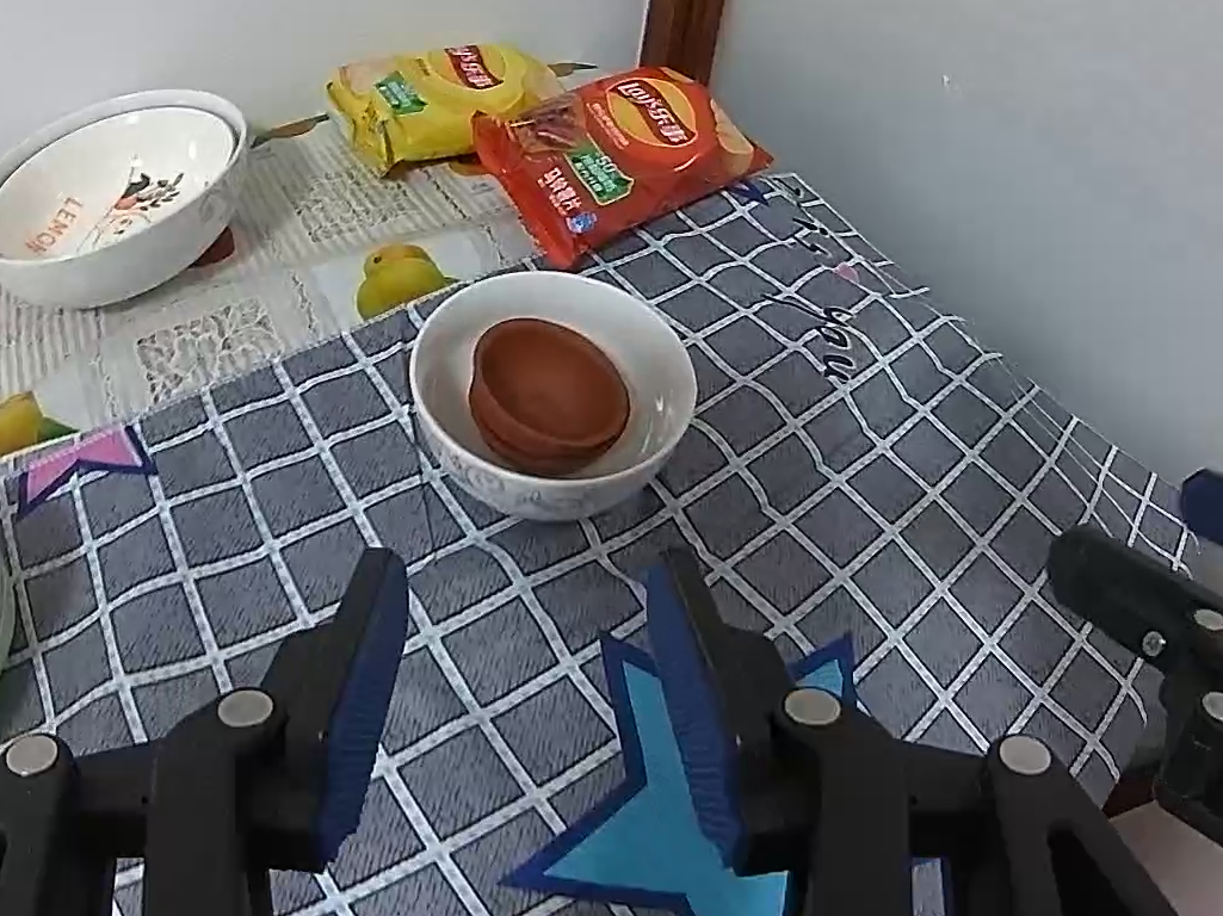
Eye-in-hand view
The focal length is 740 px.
Operator: Of the white bowl seen at [654, 359] and the red crisp bag seen at [628, 149], which lies nearer to the camera?
[A] the white bowl
[B] the red crisp bag
Robot: [A]
